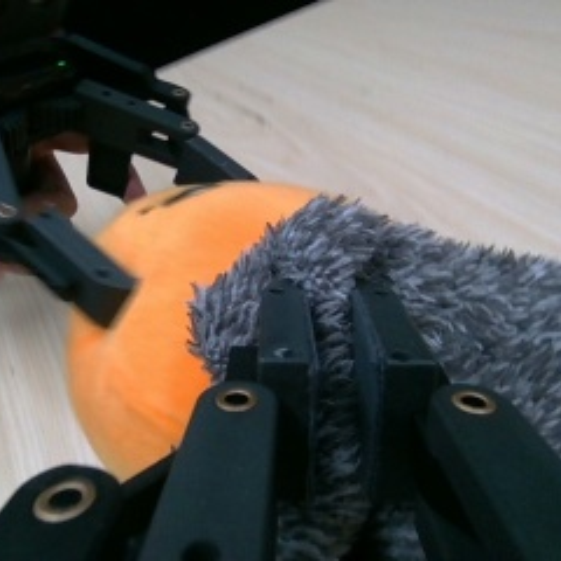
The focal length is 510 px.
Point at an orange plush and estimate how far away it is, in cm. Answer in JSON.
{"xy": [178, 237], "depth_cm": 15.0}
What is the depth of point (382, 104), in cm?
39.0
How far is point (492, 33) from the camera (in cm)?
44.4
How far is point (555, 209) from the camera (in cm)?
26.8
